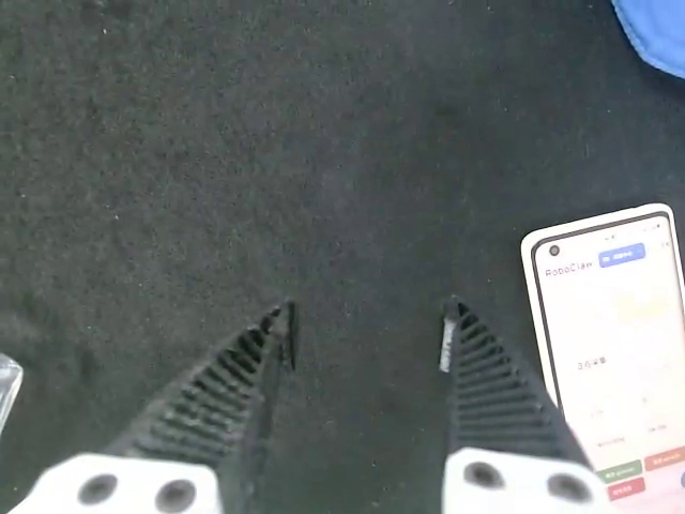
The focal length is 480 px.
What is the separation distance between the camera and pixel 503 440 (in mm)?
86

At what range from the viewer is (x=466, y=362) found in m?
0.11

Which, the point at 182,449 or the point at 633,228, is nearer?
the point at 182,449

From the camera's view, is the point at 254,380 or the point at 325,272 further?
the point at 325,272

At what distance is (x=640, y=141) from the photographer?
0.23 m

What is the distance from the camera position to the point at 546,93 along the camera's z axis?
224 mm

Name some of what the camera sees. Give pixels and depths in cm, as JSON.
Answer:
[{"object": "black table", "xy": [322, 161], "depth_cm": 21.5}]

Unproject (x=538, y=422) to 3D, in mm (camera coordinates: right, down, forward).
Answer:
(37, 31, 90)

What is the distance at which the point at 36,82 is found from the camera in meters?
0.20

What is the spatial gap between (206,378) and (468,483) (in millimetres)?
53

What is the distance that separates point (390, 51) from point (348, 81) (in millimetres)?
23

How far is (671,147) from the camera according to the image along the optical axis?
23.1 cm

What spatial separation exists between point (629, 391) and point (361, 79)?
194 mm

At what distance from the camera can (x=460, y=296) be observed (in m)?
0.23

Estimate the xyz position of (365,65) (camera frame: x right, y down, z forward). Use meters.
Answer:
(0.013, -0.082, 0.215)

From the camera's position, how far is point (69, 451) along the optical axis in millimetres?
212

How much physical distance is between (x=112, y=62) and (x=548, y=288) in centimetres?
21.6
